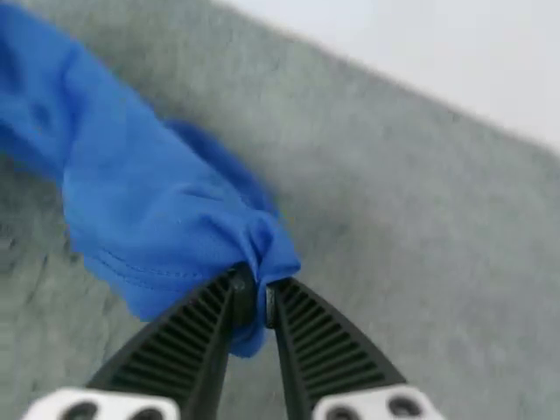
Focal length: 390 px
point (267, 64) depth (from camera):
17 in
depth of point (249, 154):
15 in
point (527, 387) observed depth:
17 in
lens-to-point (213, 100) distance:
16 in
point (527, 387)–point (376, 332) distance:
8 in
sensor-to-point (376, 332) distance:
15 in
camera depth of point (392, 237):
17 in
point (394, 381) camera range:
3 in
